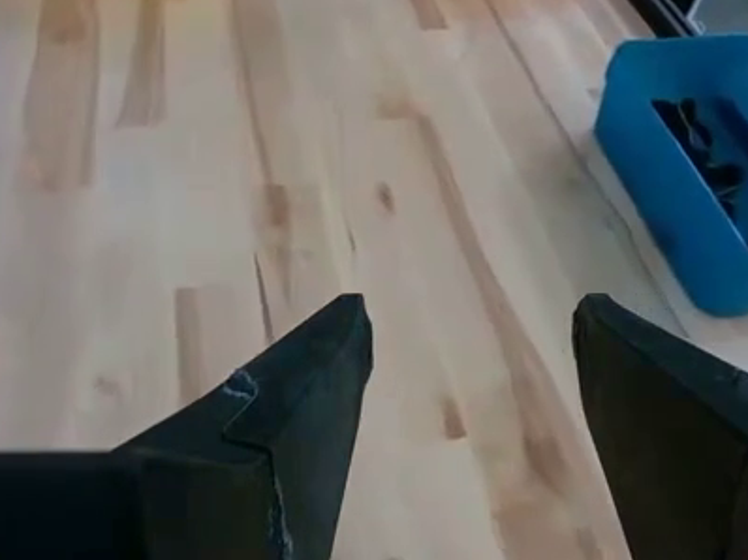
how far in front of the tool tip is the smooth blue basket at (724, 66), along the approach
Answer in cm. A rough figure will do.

36 centimetres

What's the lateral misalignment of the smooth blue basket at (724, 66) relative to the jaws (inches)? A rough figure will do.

right by 8 inches

